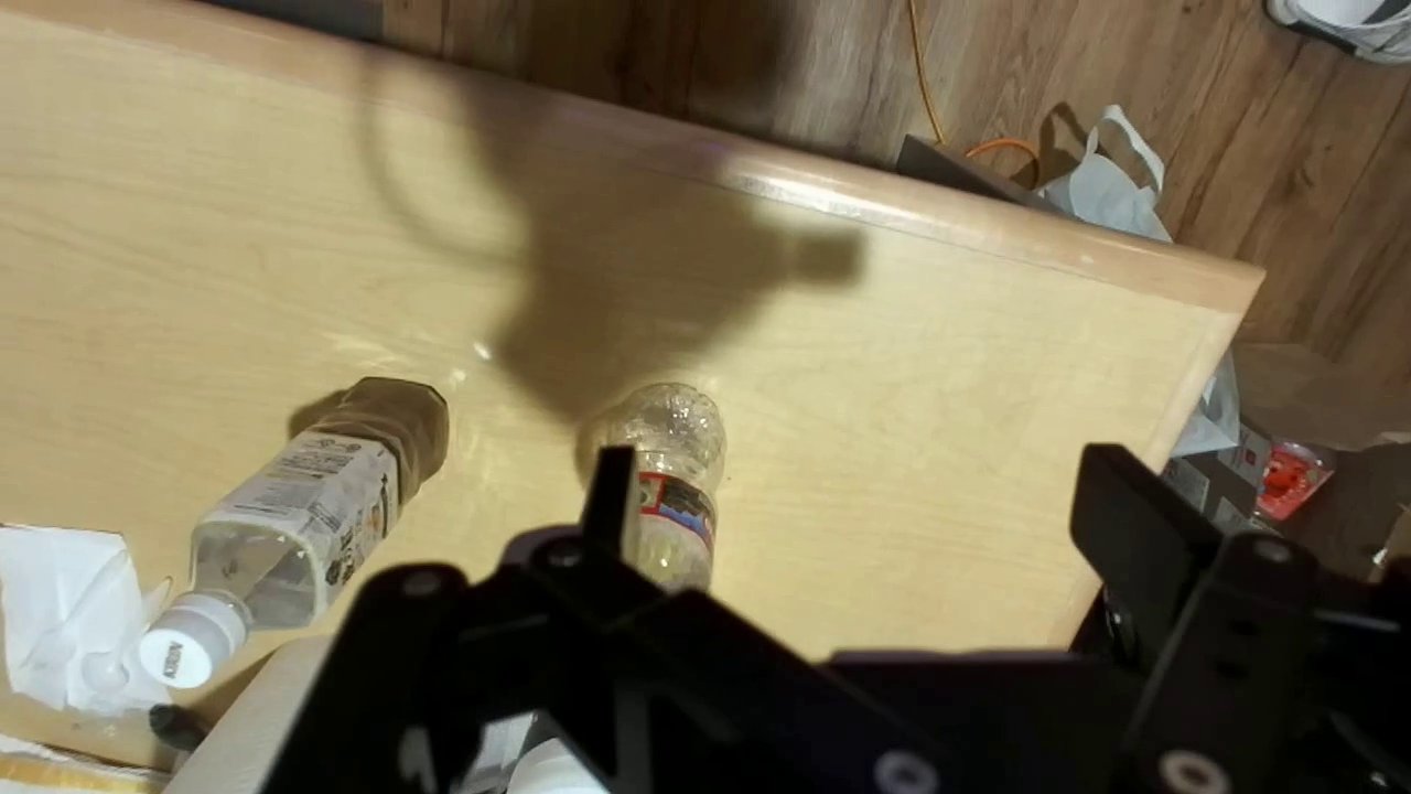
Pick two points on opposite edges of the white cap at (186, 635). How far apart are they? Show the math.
True span ≈ 2.9 cm
Edge pixels: (162, 613), (218, 665)
Span in the image = √((218 - 162)² + (665 - 613)²) = 76 px
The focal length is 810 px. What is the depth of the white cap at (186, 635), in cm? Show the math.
Distance = focal length × true span / span in the image = 810 × 2.9 / 76 = 30.9 cm
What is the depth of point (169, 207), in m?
0.468
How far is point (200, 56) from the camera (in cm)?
43.4
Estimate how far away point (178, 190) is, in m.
0.463
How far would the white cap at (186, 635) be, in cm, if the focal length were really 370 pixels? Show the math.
Distance = focal length × true span / span in the image = 370 × 2.9 / 76 = 14.1 cm
